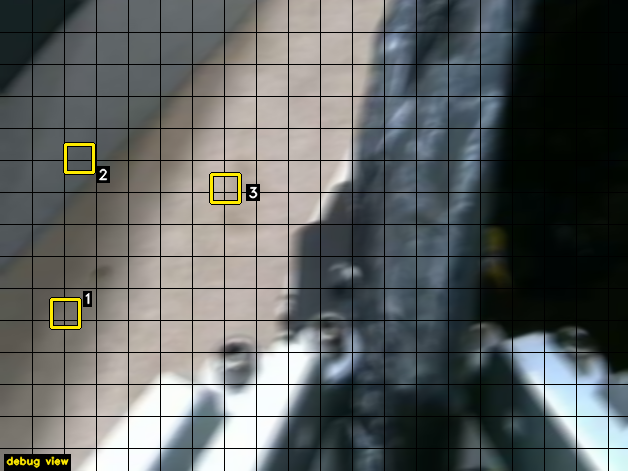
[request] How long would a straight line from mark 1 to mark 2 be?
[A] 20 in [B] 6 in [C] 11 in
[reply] B
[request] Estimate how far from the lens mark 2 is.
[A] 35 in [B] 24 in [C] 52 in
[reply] B
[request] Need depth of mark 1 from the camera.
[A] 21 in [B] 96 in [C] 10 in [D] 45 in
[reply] A
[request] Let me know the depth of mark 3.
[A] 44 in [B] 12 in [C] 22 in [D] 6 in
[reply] C
